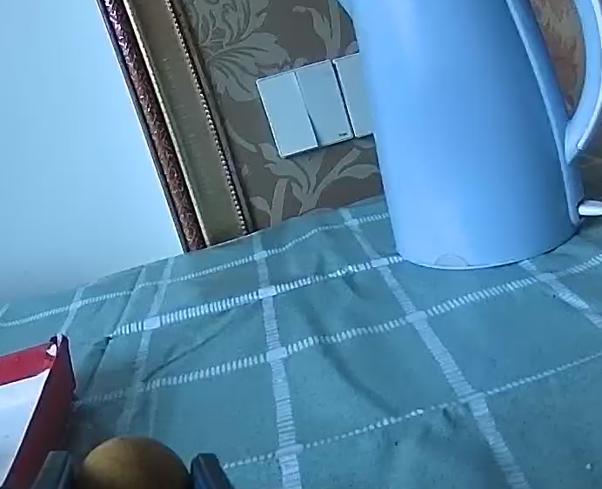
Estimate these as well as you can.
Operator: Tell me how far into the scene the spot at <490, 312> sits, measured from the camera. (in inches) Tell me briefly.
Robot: The camera is 14.7 inches from the spot at <490, 312>.
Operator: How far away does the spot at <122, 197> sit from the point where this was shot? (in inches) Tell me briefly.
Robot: It's 30.4 inches away.
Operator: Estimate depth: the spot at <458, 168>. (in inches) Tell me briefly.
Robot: It's roughly 16.9 inches from the lens.
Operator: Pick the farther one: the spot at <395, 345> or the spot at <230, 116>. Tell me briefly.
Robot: Probably the spot at <230, 116>.
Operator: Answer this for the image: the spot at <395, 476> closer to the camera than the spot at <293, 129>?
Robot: Yes.
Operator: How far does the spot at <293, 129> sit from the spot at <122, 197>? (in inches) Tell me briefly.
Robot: Around 9.0 inches.
